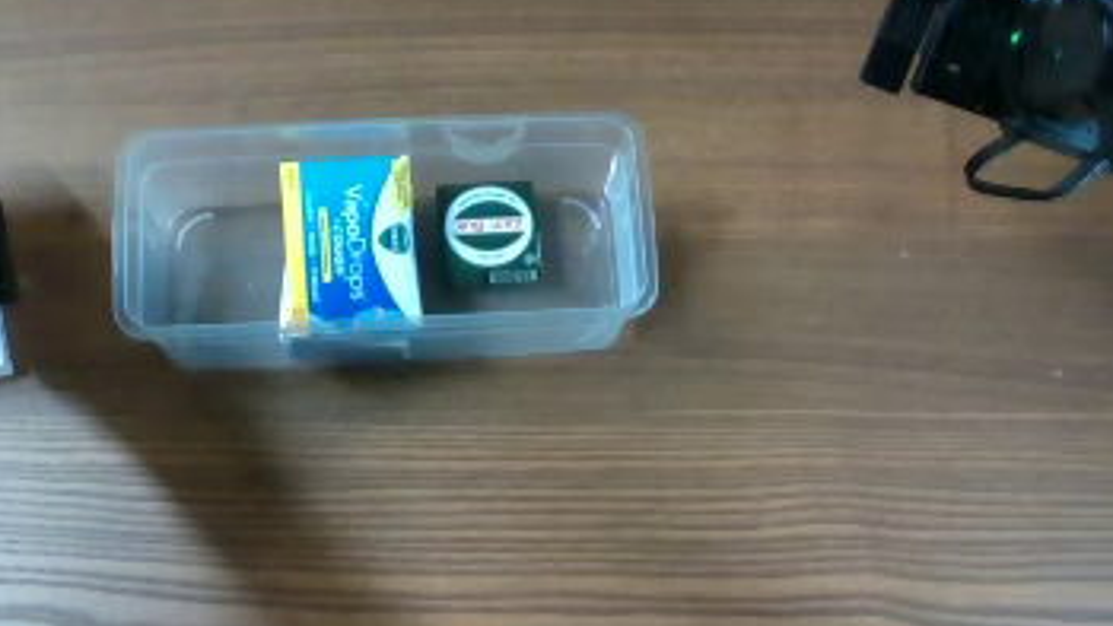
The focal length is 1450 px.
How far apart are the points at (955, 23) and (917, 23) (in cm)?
2.4
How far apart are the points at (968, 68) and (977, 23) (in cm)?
2.1
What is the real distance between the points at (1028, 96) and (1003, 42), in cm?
3.4
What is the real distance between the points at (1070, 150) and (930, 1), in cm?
9.7
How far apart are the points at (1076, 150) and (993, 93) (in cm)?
5.2
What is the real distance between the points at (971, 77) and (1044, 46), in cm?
7.9
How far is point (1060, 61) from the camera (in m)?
0.542
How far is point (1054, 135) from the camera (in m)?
0.680
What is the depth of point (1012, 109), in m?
0.666
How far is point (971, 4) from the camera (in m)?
0.674
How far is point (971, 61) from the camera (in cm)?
67.7
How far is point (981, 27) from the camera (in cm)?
67.5
